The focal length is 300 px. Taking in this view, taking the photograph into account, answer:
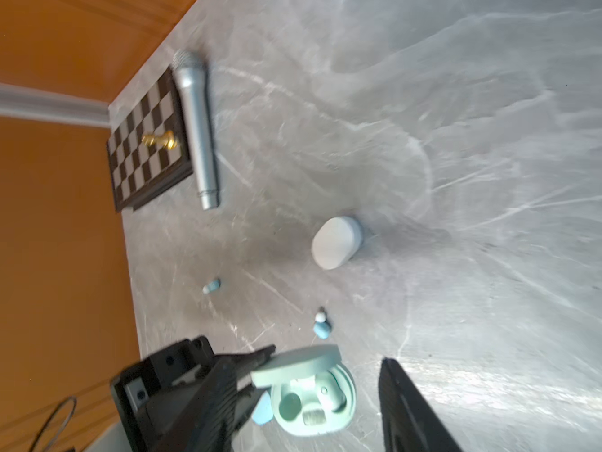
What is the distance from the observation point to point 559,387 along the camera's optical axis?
0.232 metres

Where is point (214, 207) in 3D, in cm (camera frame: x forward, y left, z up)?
(48.0, 13.6, 2.9)

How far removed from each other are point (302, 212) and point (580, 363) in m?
0.275

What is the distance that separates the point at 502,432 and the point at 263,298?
292 mm

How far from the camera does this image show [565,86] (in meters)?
0.206

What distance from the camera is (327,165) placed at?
1.134 ft

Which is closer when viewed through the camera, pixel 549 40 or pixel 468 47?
pixel 549 40

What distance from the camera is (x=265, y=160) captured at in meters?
0.412

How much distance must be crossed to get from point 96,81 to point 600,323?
914 millimetres

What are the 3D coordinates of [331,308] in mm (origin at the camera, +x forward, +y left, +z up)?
(363, -36, -89)

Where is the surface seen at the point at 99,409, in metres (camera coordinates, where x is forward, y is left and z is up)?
(0.730, 0.458, -0.386)

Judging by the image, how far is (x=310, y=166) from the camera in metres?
0.361

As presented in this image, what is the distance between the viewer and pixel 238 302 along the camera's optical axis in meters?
0.480

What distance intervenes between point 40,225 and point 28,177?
10.4 centimetres

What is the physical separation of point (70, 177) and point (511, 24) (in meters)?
0.898

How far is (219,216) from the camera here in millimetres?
491

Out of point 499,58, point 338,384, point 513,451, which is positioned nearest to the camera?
point 338,384

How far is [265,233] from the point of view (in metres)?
0.424

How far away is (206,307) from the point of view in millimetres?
539

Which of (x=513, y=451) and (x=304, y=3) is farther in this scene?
(x=304, y=3)

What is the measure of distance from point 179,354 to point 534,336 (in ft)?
0.903

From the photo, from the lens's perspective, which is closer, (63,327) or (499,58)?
(499,58)

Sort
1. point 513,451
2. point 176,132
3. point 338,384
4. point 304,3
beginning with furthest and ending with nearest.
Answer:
point 176,132 > point 304,3 > point 513,451 > point 338,384
